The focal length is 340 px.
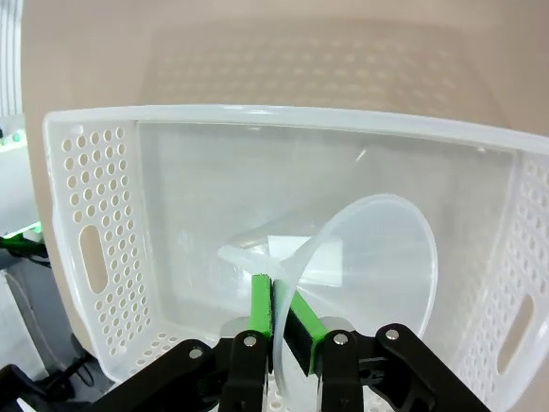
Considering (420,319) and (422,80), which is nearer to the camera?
(422,80)

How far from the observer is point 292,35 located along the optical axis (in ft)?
0.615

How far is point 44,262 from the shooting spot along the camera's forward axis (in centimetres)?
56.6

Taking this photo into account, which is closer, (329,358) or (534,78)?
(329,358)

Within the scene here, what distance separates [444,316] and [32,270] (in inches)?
94.55

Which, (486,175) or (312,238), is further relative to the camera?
(312,238)

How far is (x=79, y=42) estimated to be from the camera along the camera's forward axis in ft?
0.764

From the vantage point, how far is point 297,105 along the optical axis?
201 millimetres

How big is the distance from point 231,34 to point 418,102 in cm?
12.2

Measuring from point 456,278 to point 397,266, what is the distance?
44mm

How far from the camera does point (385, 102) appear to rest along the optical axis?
0.185m

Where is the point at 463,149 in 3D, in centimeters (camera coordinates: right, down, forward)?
(11.1, -3.3, 17.9)

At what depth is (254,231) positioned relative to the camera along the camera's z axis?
9.37 inches

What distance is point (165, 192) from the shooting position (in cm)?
25.1

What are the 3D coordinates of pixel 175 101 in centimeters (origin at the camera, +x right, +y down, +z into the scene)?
(-6.9, -7.3, 22.4)

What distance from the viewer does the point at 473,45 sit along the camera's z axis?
157 mm

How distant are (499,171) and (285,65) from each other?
145 mm

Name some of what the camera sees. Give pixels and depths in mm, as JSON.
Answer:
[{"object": "funnel", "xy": [378, 253], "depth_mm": 213}, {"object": "basket", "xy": [94, 195], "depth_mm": 212}]
